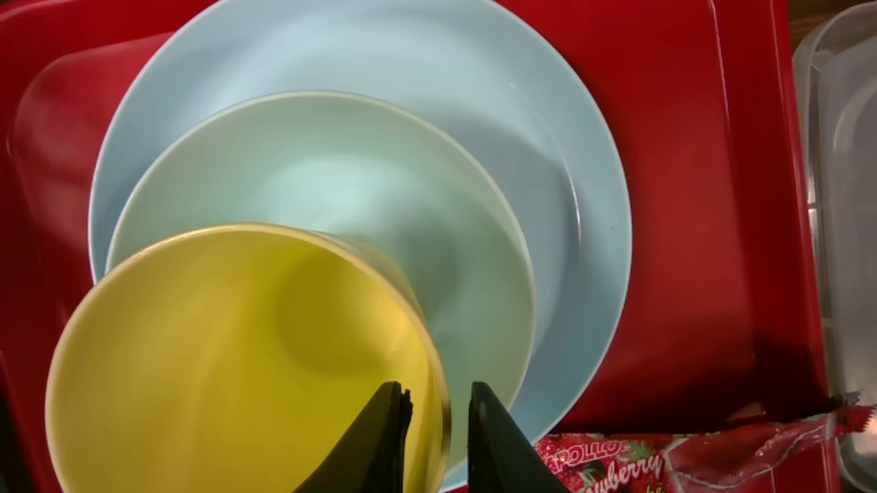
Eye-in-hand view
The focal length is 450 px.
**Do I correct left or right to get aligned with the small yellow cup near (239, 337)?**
Left

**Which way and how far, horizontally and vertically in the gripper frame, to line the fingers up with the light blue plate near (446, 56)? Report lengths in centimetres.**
Right by 0.3 cm, up by 6.4 cm

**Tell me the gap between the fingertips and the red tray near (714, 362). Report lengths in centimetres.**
~14.1 cm

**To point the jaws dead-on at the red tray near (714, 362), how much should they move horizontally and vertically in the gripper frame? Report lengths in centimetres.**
Right by 11.3 cm, down by 4.8 cm

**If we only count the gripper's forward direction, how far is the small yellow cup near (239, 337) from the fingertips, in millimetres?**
~37 mm

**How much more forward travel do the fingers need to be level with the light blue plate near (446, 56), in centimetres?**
~9.9 cm

